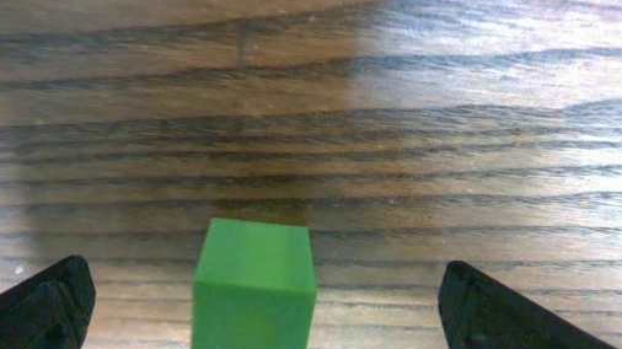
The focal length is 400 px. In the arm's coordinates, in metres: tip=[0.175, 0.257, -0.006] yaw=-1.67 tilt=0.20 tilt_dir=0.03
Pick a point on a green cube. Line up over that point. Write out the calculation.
Green cube: at (255, 294)
Where the gripper would land: (264, 281)
Gap right in the picture ≈ -0.002 m
Gap up in the picture ≈ 0.006 m (as if seen from straight overhead; perspective puts the point's pixel below the landing spot)
Picture right, in the arm's axes = (cos(yaw), sin(yaw)) = (cos(-1.67), sin(-1.67)) = (-0.099, -0.995)
Picture up, in the arm's axes = (-sin(yaw), cos(yaw)) = (0.995, -0.099)
Move = gap right × picture right + gap up × picture up = -0.002 × (-0.099, -0.995) + 0.006 × (0.995, -0.099) = (0.006, 0.001) m
Target = tip + move = (0.175, 0.257) + (0.006, 0.001) = (0.181, 0.258) m
Distance to move = √(0.006² + 0.001²) = 0.006 m
Lined up already (within 0.02 m)? 0.006 < 0.02, so yes
